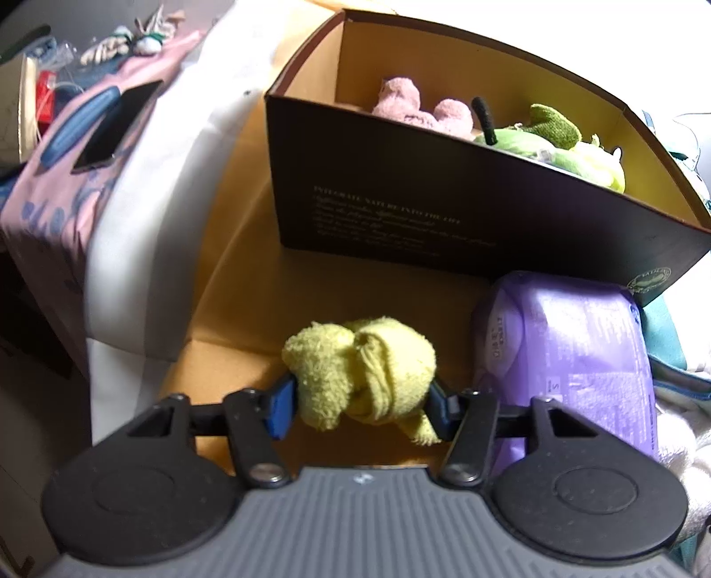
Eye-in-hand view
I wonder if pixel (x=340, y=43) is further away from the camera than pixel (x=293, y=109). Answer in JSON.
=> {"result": true}
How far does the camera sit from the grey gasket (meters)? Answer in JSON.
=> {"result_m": null}
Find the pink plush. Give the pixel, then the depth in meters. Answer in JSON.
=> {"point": [414, 111], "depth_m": 0.245}
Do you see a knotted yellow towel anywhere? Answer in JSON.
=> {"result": true}
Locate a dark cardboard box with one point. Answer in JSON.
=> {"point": [400, 213]}
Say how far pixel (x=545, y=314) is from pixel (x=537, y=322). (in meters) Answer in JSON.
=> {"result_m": 0.006}
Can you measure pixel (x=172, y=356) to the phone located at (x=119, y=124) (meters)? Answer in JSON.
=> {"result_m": 0.309}
